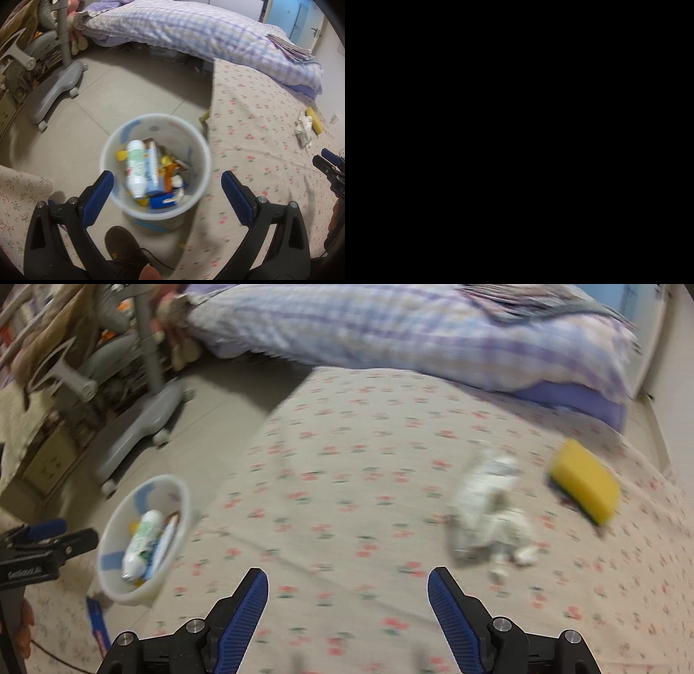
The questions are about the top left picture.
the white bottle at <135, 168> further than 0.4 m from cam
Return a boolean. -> false
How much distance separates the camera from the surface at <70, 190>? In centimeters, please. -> about 43 cm
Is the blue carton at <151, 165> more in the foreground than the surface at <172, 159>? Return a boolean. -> true
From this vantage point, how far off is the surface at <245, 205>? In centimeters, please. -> about 6 cm
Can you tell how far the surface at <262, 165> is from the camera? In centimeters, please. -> about 19 cm
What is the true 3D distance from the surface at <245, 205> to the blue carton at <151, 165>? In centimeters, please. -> about 21 cm
